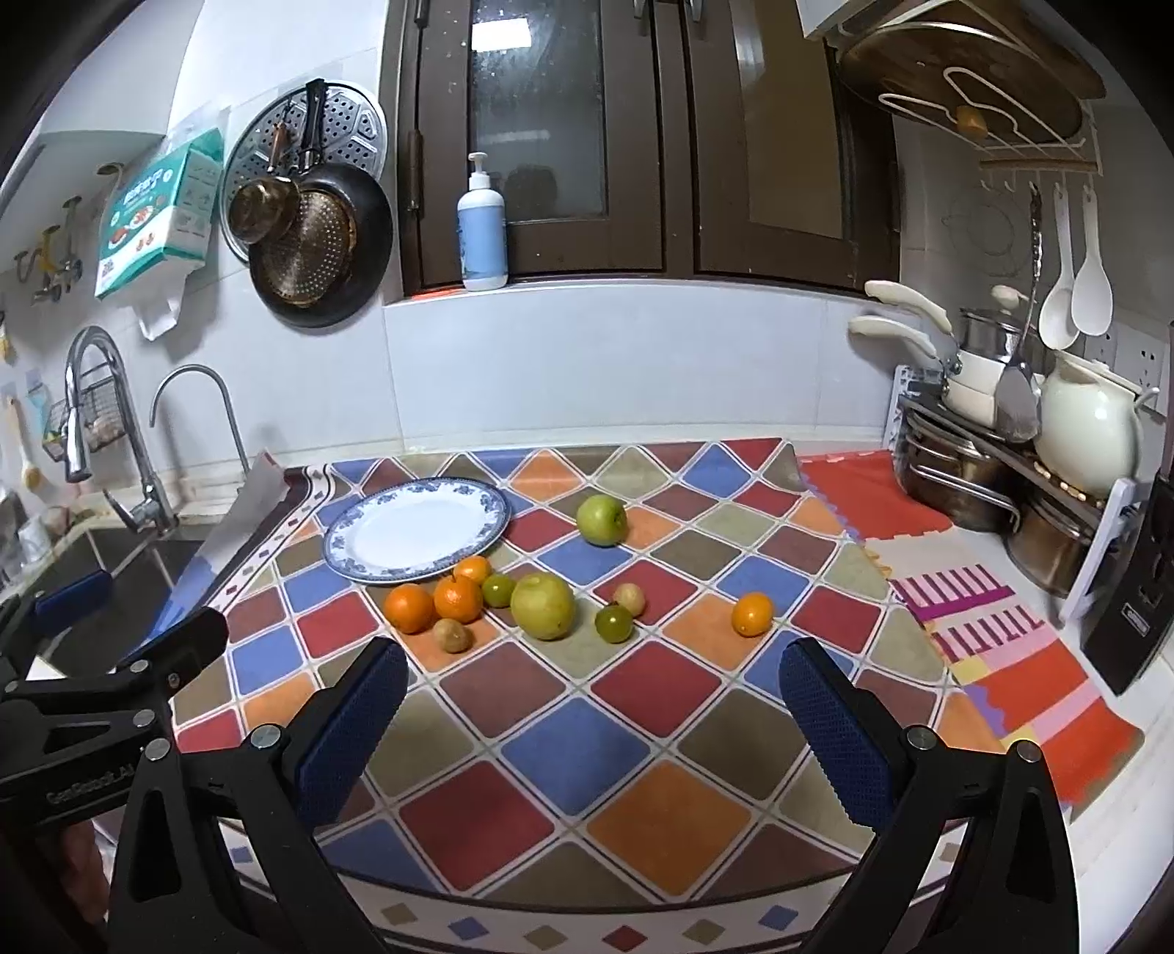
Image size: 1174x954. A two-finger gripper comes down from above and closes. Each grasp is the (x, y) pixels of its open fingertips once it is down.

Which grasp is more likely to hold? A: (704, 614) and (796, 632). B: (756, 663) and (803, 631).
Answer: A

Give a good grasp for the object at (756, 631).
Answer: [[718, 616], [783, 630]]

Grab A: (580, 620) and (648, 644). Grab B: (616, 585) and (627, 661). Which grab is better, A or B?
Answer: B

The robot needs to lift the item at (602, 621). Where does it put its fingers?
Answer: [[590, 600], [668, 619]]

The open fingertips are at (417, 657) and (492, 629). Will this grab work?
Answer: Yes

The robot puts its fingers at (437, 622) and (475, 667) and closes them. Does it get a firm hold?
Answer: No

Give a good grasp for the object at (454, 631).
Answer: [[426, 655], [482, 630]]

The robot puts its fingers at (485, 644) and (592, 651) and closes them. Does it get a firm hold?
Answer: No

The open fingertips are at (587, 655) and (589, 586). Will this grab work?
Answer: No

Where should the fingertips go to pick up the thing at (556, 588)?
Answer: [[495, 616], [594, 619]]

